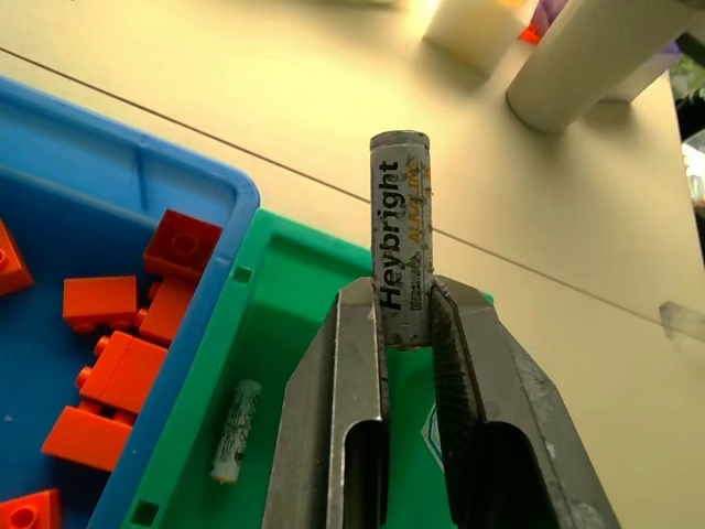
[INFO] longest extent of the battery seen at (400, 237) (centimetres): 5
